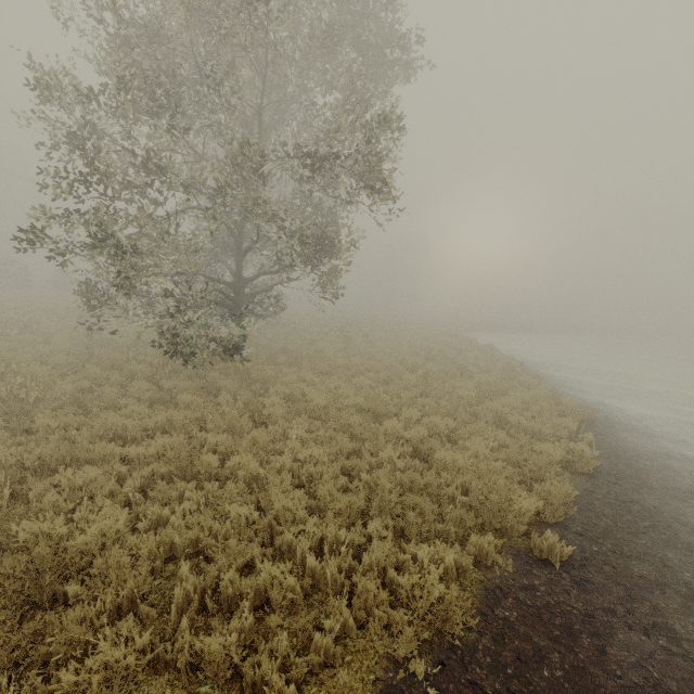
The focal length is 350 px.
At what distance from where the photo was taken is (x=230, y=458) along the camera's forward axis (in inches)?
276

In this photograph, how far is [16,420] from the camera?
7.29 m

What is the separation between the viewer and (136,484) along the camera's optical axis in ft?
19.0

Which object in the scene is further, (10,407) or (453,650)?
(10,407)

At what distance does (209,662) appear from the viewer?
3.32m

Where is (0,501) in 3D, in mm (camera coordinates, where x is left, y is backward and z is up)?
(5086, -5094, -2268)

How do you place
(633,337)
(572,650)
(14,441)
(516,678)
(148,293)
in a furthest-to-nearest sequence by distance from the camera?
1. (633,337)
2. (148,293)
3. (14,441)
4. (572,650)
5. (516,678)

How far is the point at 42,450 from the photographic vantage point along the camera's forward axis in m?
5.97

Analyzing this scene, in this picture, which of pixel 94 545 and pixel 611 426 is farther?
pixel 611 426

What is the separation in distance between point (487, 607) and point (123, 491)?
5.63 meters

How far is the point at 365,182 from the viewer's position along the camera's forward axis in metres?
8.80

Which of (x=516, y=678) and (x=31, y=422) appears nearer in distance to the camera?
(x=516, y=678)

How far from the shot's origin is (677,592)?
4.98m

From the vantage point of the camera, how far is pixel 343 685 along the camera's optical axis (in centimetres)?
341

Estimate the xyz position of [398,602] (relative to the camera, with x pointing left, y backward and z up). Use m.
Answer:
(-0.65, -4.38, -3.22)

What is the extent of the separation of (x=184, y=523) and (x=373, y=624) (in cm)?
294

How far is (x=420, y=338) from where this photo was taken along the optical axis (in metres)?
24.8

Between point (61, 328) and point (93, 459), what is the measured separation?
1527 cm

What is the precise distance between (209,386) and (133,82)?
8.14 meters

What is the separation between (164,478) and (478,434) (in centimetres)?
747

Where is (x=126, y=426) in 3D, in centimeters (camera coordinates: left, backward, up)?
(504, -793, -182)

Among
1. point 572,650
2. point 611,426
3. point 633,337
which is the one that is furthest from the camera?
point 633,337
